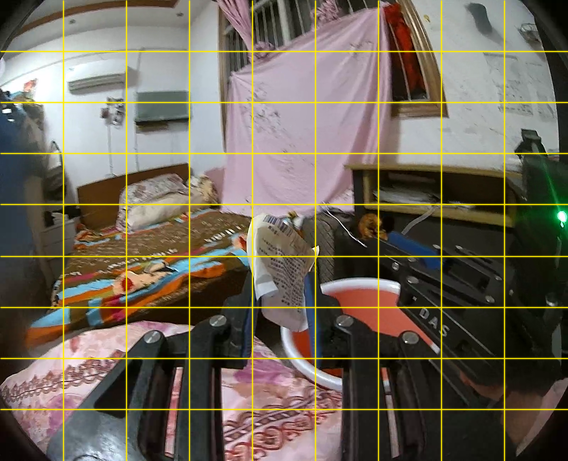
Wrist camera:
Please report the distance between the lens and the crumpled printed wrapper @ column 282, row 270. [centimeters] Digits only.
11.8
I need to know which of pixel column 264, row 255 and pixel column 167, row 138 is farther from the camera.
pixel column 167, row 138
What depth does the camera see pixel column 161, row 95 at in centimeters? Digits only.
201.3
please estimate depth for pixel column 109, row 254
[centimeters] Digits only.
103.1
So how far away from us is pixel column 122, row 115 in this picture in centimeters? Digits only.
179.6
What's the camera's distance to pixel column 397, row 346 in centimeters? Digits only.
6.3
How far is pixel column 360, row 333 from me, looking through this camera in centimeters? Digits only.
7.0
